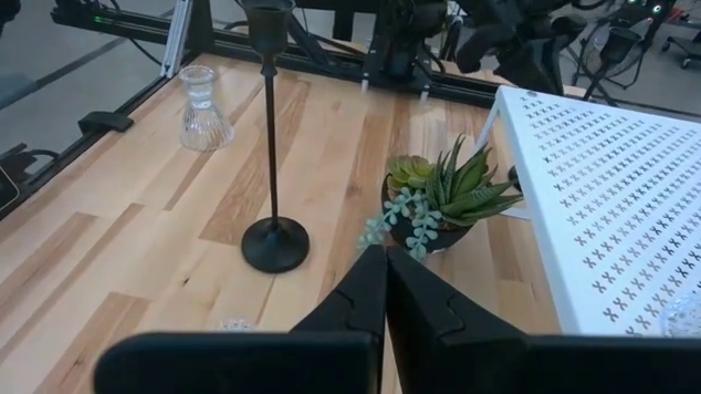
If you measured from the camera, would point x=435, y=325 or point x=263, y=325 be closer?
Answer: point x=435, y=325
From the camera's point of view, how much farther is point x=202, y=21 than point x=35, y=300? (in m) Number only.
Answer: 0.324
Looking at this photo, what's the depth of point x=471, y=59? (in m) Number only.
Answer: 0.415
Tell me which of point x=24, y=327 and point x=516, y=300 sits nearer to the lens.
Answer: point x=24, y=327
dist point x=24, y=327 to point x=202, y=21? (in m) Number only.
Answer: 0.527
